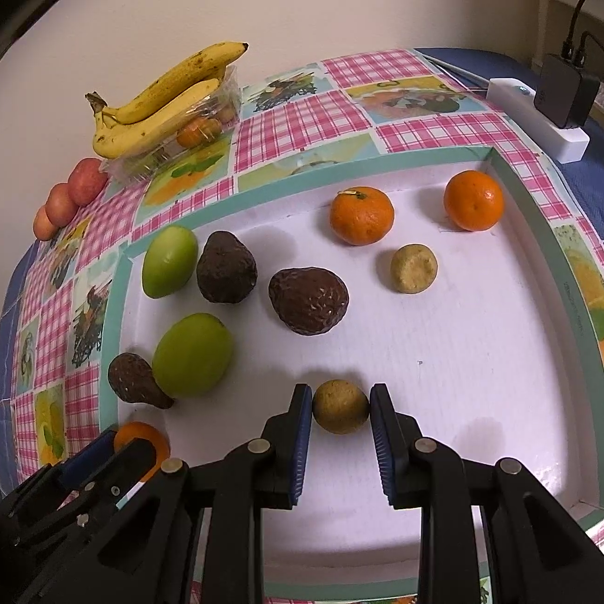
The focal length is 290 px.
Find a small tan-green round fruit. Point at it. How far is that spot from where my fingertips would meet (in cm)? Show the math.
Where the fingertips would meet: at (339, 397), depth ≈ 12.9 cm
Small tan-green round fruit: at (341, 407), depth ≈ 11.7 cm
Ahead = object depth − fingertip depth = 11.7 − 12.9 = -1.2 cm
Right of the fingertips ≈ 0.1 cm
Down from the fingertips ≈ 0.1 cm
Distance = √(ahead² + right² + down²) = √((-1.2)² + 0.1² + 0.1²) = 1.2 cm
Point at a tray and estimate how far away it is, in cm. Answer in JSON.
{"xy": [478, 372], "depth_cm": 13.1}
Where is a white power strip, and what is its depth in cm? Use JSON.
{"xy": [539, 119], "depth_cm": 15.8}
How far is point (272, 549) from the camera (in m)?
0.118
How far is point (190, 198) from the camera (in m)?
0.213
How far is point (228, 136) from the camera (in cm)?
24.6
